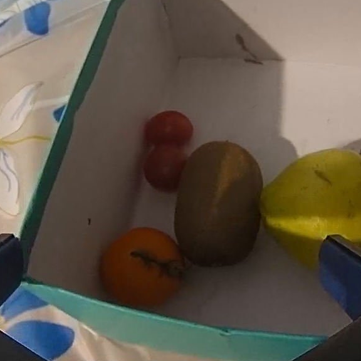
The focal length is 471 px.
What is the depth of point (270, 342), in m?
0.132
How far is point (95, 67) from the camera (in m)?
0.215
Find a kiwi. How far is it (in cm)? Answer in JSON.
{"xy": [218, 206], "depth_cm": 22.8}
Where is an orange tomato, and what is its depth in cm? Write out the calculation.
Position in the image: (142, 265)
Edges: (102, 257), (182, 277)
Size in the image = sqrt((182 - 102)**2 + (277 - 257)**2) = 82 px
Real size ~ 4.0 cm
Distance = focal length * real size / size in the image = 471 * 4.0 / 82 = 23.0 cm
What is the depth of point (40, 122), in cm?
33.3
